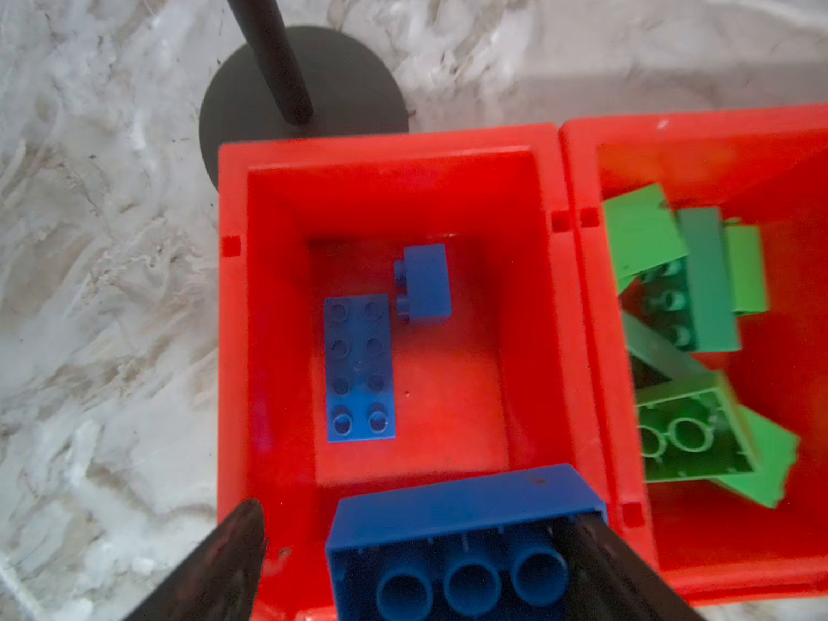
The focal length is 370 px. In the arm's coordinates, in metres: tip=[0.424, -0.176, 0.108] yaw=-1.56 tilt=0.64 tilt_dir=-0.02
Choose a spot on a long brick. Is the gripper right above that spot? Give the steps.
Long brick: at (461, 504)
Spot straight below the gripper: (398, 453)
Offset right in the picture: about 0.013 m
Offset up in the picture: about 0.007 m (measured parallel to the ground, though from here the point appears below the landing spot)
Picture right, in the arm's axes = (cos(yaw), sin(yaw)) = (cos(-1.56), sin(-1.56)) = (0.011, -1.000)
Picture up, in the arm's axes = (-sin(yaw), cos(yaw)) = (1.000, 0.011)
Move = offset right * picture right + offset up * picture up = 0.013 * (0.011, -1.000) + 0.007 * (1.000, 0.011) = (0.007, -0.013) m
New position = tip + move = (0.424, -0.176) + (0.007, -0.013) = (0.431, -0.189) m
Distance to move = sqrt(0.007^2 + (-0.013)^2) = 0.015 m
Lined up (within 0.02 m)? 0.015 < 0.02, so yes
